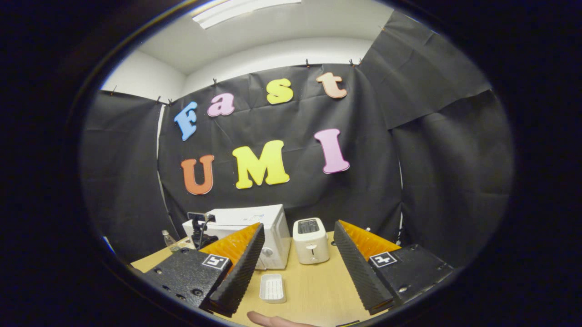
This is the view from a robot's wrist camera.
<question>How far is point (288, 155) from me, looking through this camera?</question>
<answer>Roughly 88.2 centimetres.</answer>
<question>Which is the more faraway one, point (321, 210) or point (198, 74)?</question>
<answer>Point (198, 74).</answer>
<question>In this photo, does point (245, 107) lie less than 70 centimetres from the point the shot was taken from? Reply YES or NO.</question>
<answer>NO.</answer>
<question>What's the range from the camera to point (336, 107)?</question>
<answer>Roughly 87.8 centimetres.</answer>
